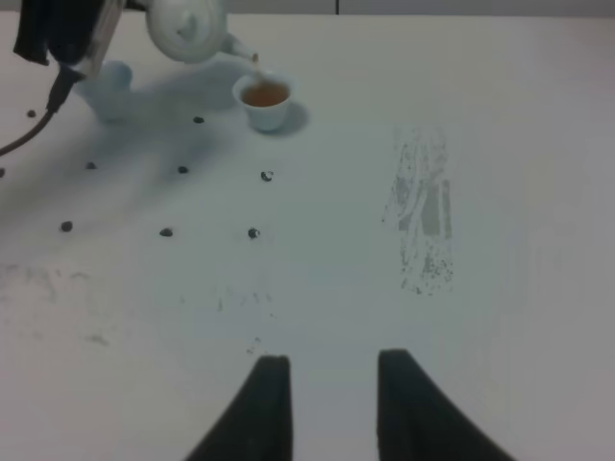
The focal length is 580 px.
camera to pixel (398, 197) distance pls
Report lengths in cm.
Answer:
approx. 50.0 cm
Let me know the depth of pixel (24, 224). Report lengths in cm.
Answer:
approx. 50.4 cm
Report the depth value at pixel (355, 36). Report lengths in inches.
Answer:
approx. 26.4 in
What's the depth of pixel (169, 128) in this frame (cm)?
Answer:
approx. 57.9 cm
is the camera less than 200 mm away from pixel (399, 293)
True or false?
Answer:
false
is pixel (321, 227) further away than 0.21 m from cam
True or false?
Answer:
true
